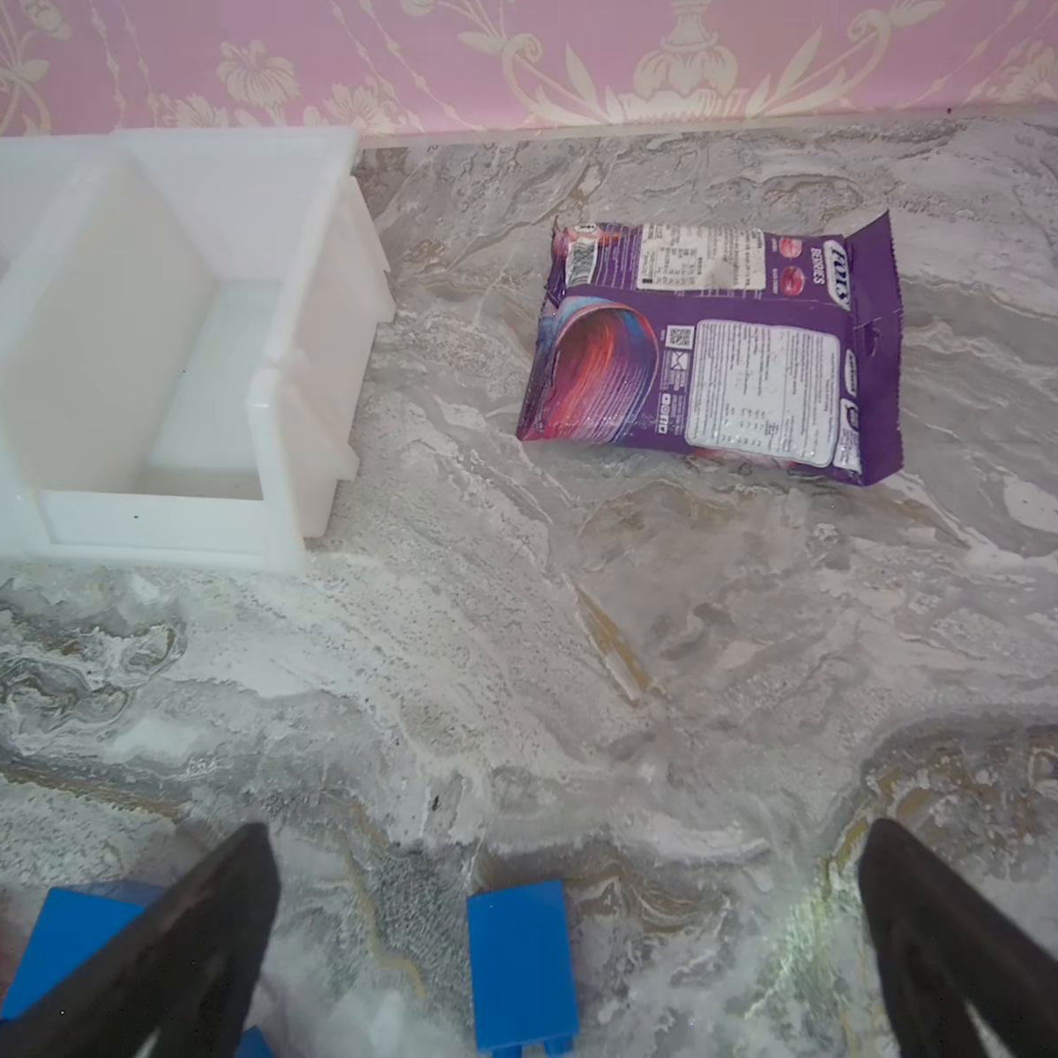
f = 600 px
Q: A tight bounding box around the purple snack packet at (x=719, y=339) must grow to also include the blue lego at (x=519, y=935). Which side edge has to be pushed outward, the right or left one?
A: left
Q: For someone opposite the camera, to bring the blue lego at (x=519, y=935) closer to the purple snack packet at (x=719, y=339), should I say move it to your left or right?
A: left
